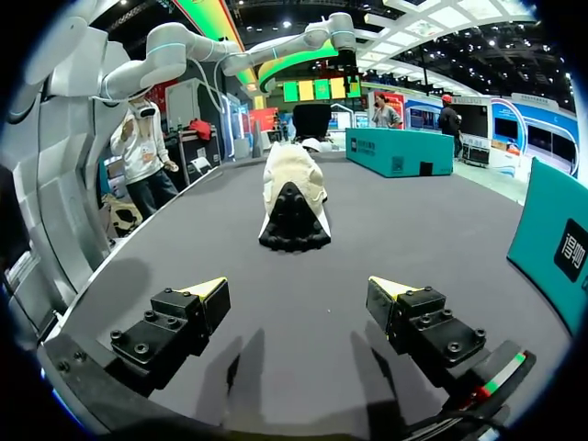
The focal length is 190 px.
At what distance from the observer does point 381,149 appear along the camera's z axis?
50.4 cm

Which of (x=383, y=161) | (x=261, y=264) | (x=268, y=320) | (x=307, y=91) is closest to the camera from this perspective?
(x=268, y=320)

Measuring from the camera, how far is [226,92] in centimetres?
528.8

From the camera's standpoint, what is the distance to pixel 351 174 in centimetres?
56.4

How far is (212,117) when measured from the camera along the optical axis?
15.195 feet

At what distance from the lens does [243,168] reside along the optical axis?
79.2cm

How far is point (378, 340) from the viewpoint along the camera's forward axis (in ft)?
0.376

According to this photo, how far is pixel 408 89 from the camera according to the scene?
17.707 ft

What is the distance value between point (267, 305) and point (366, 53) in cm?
750.1

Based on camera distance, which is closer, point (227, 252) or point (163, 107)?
point (227, 252)

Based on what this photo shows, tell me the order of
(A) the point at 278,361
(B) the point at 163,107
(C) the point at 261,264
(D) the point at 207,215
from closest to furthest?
(A) the point at 278,361 → (C) the point at 261,264 → (D) the point at 207,215 → (B) the point at 163,107

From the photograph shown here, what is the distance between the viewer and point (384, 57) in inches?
179.20

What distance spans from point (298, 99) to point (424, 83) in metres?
5.092

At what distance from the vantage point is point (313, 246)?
23.9 cm

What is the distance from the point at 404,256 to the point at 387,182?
323mm

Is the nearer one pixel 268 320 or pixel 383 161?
pixel 268 320

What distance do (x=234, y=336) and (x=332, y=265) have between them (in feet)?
0.409

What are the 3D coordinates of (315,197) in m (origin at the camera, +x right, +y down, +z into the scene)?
(0.023, -0.016, 0.226)

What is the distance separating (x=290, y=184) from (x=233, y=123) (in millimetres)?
6869

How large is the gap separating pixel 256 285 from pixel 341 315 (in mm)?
89

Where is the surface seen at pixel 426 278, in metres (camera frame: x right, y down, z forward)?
(0.136, 0.070, 0.161)

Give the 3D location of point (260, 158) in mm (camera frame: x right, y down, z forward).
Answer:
(-197, -296, 1036)

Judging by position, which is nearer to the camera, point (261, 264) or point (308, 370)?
point (308, 370)
